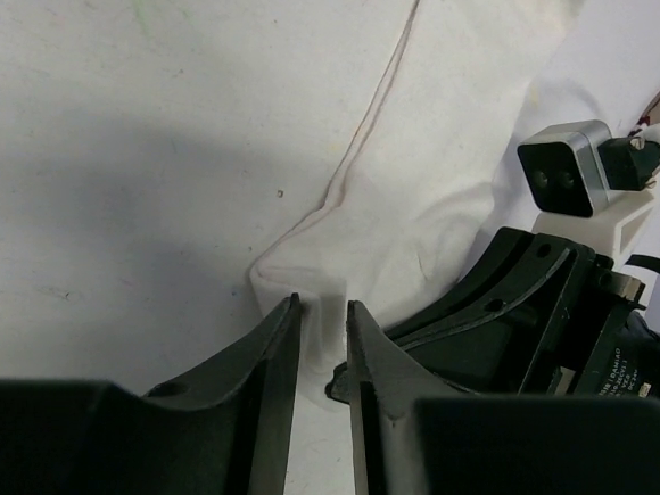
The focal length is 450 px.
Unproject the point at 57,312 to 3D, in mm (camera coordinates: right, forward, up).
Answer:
(-78, 128, -19)

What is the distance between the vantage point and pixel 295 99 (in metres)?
0.162

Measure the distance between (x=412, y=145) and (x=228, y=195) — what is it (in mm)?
94

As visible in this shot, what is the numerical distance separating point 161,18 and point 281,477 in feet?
0.415

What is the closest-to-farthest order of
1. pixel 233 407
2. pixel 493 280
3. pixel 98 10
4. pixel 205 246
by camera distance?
1. pixel 233 407
2. pixel 98 10
3. pixel 205 246
4. pixel 493 280

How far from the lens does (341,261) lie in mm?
188

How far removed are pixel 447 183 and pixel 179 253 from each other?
13.7cm

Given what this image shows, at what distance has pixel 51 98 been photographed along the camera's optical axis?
4.57 inches

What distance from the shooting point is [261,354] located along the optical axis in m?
0.095

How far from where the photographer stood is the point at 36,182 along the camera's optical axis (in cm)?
11.8

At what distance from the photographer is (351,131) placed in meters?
0.181

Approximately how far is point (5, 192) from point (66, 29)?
4.4 cm

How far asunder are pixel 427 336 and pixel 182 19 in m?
0.148

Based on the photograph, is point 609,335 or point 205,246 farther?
point 609,335

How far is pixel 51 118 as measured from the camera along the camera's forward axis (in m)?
0.117

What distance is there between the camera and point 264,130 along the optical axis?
15.7 cm

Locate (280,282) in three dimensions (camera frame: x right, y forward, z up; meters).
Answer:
(-0.019, 0.173, -0.014)

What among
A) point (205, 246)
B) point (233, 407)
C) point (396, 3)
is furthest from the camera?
point (396, 3)

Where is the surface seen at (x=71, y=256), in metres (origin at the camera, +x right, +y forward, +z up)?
(-0.073, 0.127, -0.003)

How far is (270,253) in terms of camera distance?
17.0cm

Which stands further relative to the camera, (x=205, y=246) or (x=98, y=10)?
(x=205, y=246)

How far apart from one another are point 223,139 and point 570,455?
5.42 inches
